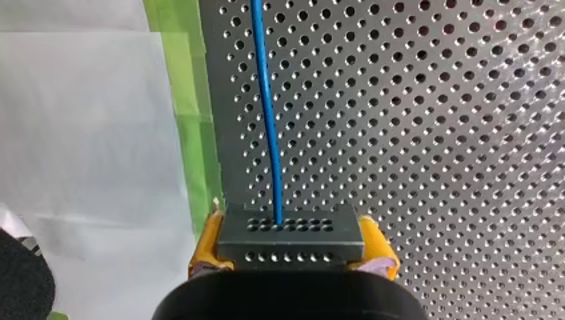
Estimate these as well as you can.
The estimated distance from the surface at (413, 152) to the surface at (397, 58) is 9.4 cm.
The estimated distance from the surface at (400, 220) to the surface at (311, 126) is 14.5 cm.
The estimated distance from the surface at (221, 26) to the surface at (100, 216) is 31.0 cm.
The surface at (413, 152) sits 39.3 cm from the camera.
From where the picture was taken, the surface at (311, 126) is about 40.1 cm away.
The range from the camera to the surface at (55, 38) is 40.2 cm.
